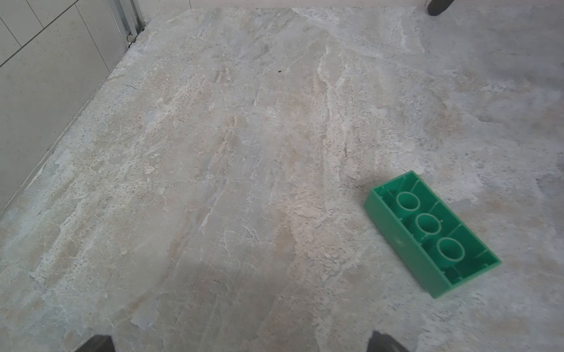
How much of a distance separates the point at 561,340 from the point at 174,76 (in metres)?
0.33

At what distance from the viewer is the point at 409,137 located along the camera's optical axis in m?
0.23

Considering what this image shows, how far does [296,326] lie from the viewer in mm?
145

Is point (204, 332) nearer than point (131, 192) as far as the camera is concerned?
Yes

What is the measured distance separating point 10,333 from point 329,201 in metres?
0.21

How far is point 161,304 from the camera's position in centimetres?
14.8

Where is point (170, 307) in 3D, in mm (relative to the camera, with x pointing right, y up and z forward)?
(-65, -72, 147)

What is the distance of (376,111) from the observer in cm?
24.1

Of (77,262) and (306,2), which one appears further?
(306,2)

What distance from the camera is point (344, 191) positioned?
0.641 feet

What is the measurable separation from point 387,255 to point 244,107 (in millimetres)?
160

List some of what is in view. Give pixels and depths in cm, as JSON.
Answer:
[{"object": "dark green rectangle", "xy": [430, 230], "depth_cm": 16.4}]

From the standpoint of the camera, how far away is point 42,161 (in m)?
0.26

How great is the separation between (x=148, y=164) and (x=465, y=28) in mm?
336

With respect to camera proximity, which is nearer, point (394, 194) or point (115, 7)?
point (394, 194)

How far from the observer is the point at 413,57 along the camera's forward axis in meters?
0.28

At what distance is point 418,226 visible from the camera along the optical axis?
6.21 inches

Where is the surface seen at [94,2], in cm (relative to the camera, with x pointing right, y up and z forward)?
(-23.7, 20.6, 32.4)
